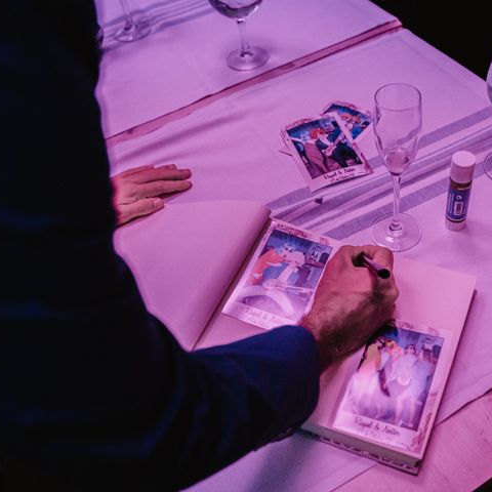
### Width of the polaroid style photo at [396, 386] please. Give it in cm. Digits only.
8.6

